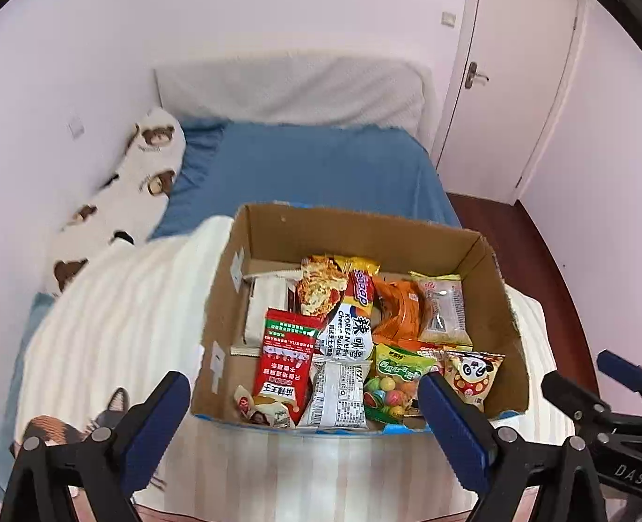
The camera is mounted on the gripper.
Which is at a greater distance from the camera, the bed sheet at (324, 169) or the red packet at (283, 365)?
the bed sheet
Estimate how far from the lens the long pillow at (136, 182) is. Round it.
It's roughly 0.96 m from the lens.
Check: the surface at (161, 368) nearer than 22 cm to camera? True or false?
false
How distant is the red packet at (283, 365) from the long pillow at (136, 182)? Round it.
Around 1.07 m.
